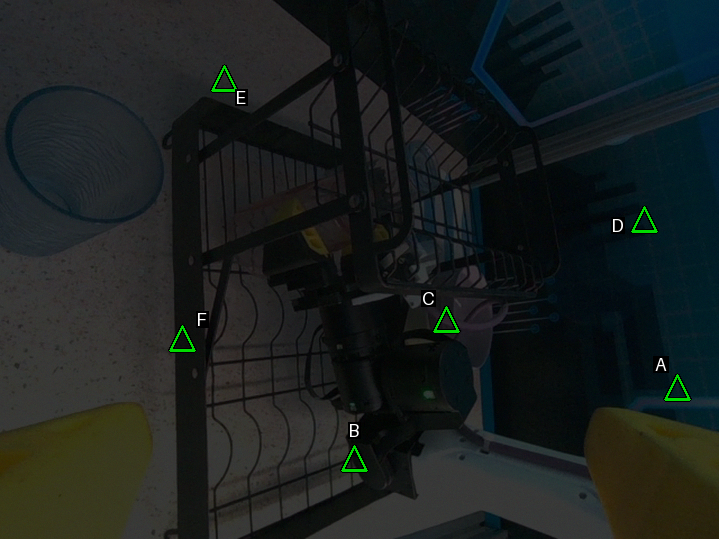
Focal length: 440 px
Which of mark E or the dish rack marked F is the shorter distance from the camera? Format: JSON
{"estimate": "dish rack marked F"}

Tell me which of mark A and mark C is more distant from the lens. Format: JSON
{"estimate": "mark A"}

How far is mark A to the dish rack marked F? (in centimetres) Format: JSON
{"estimate_cm": 73.1}

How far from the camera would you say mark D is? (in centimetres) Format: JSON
{"estimate_cm": 76.7}

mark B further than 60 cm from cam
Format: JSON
{"estimate": false}

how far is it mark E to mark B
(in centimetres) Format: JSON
{"estimate_cm": 44.1}

